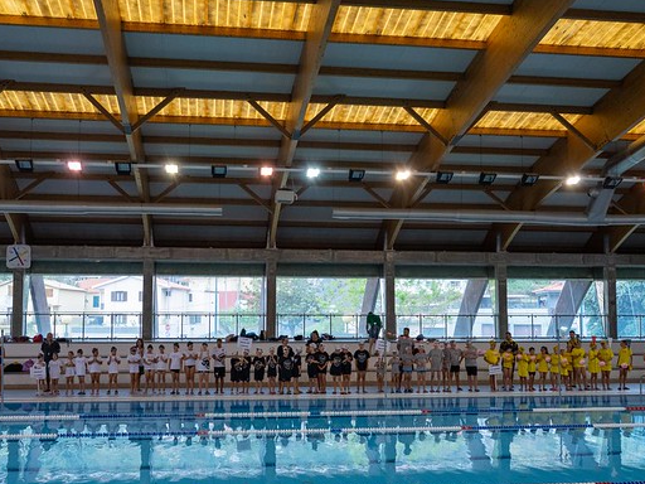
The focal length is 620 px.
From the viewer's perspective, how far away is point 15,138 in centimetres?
1407

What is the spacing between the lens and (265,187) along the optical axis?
16.6 meters

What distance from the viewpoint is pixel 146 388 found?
12887 millimetres

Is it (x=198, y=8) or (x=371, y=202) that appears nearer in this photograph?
(x=198, y=8)

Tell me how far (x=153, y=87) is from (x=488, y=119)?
7.34 m

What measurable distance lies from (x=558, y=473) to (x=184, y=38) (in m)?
8.86

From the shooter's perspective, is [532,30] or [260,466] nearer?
[260,466]

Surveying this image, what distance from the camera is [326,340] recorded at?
16505 millimetres

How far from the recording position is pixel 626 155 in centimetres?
1294

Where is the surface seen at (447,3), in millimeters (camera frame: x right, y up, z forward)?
(1981, 3769, 10001)

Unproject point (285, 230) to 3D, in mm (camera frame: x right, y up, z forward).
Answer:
(-1088, 338, 18020)

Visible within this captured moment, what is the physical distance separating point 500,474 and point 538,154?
36.2ft

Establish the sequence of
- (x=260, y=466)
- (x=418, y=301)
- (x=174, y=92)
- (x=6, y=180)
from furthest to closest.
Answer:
(x=418, y=301) > (x=6, y=180) > (x=174, y=92) > (x=260, y=466)

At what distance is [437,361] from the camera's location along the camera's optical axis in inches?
537

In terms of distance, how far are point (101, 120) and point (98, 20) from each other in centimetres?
463

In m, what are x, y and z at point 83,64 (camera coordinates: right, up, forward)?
(-4.34, 3.20, 11.28)

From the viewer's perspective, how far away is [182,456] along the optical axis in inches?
282

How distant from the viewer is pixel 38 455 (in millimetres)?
7191

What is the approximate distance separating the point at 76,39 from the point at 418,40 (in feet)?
19.4

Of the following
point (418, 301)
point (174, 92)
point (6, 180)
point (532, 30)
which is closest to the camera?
point (532, 30)

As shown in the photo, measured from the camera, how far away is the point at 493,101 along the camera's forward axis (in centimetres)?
1256

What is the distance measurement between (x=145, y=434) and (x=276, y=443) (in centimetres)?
194

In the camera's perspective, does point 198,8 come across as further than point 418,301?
No
